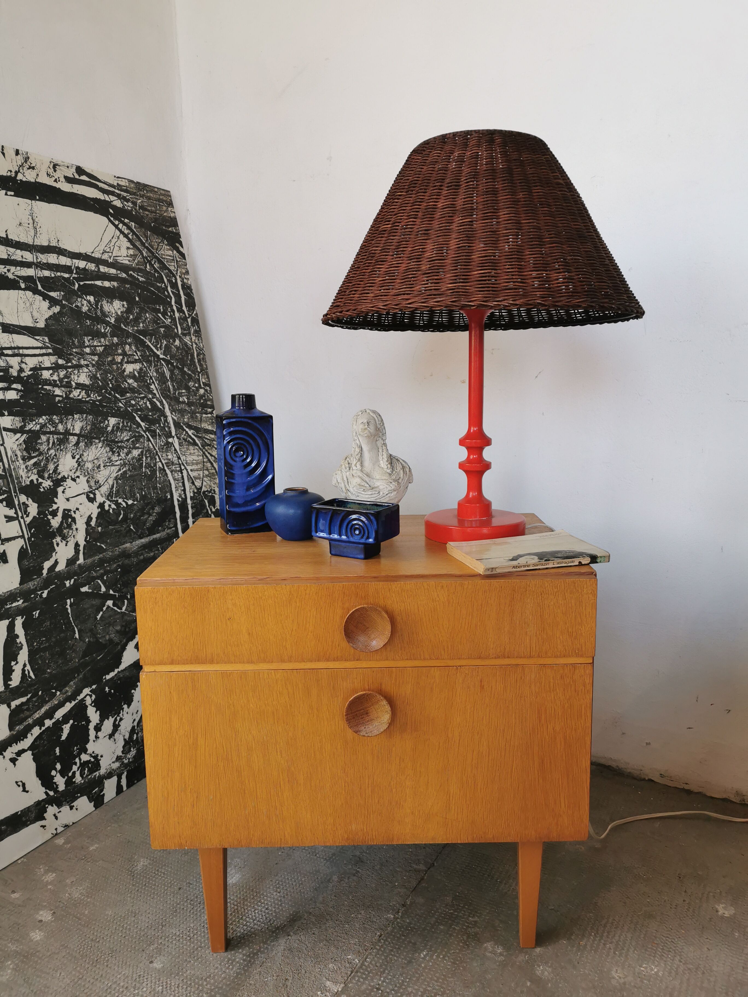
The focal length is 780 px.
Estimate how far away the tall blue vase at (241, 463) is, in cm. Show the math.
Edge pixels: (243, 394), (248, 532)
Physical span ≈ 20.9 cm
Span in pixels = √((248 − 243)² + (532 − 394)²) = 138 px
Depth = focal length × physical span ÷ span in pixels = 780 × 20.9 ÷ 138 = 118.1 cm
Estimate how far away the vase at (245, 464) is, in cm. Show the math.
Edge pixels: (243, 394), (248, 532)
Physical span ≈ 20.8 cm
Span in pixels = √((248 − 243)² + (532 − 394)²) = 138 px
Depth = focal length × physical span ÷ span in pixels = 780 × 20.8 ÷ 138 = 117.6 cm
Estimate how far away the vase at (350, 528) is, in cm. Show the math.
Edge pixels: (311, 523), (399, 532)
Physical span ≈ 11.6 cm
Span in pixels = √((399 − 311)² + (532 − 523)²) = 88 px
Depth = focal length × physical span ÷ span in pixels = 780 × 11.6 ÷ 88 = 102.8 cm
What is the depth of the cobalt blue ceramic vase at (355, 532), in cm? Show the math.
Edge pixels: (311, 523), (399, 532)
Physical span ≈ 11.6 cm
Span in pixels = √((399 − 311)² + (532 − 523)²) = 88 px
Depth = focal length × physical span ÷ span in pixels = 780 × 11.6 ÷ 88 = 102.8 cm
